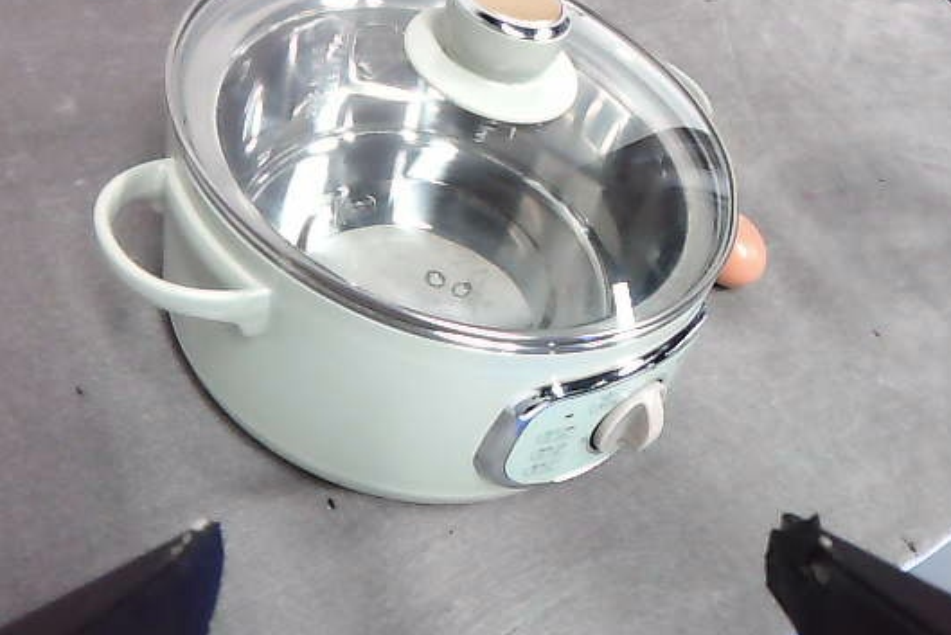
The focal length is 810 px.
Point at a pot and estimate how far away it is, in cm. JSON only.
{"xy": [444, 204], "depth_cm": 46.4}
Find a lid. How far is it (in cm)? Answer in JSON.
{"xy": [353, 123], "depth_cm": 41.5}
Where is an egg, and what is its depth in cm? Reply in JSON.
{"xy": [745, 267], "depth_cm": 52.9}
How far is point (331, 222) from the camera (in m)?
0.446
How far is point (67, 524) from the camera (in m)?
0.337
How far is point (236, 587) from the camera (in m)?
0.341
